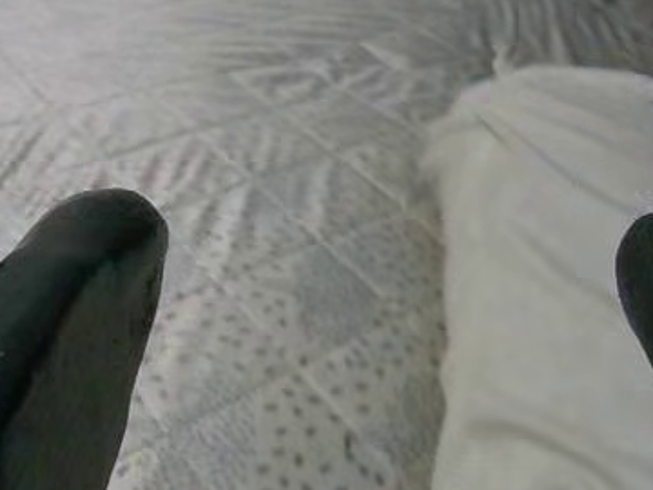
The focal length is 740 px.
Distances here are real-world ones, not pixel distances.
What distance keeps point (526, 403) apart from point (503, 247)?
0.385ft

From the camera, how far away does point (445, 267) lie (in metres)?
0.516

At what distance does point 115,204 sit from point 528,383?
1.025 ft

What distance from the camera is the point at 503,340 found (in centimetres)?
39.8

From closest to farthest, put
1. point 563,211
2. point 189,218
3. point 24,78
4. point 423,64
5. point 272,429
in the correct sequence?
point 563,211, point 272,429, point 189,218, point 24,78, point 423,64

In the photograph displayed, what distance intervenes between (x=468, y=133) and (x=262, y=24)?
0.440 m

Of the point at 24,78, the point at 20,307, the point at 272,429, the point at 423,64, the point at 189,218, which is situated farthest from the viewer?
the point at 423,64

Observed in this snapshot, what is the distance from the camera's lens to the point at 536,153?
508 mm

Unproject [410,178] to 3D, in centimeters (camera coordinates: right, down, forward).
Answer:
(8.2, -6.5, 71.4)

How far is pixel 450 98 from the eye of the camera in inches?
32.76

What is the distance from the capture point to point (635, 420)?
33.3 cm

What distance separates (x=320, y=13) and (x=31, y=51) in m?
0.365

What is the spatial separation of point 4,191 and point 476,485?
1.607ft

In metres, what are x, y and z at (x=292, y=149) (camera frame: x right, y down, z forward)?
(-0.034, -0.096, 0.734)

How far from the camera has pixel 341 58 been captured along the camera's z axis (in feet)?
2.892

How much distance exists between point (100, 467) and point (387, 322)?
494 mm

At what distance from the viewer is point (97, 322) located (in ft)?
0.263

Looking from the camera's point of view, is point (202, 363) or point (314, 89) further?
point (314, 89)

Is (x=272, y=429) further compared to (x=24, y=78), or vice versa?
(x=24, y=78)

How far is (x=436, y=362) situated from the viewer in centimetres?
55.0

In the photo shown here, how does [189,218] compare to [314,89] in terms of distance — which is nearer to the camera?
[189,218]

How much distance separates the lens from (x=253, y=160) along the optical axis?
0.716 m

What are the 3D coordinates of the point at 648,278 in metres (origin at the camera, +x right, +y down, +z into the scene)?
(0.043, 0.004, 0.097)
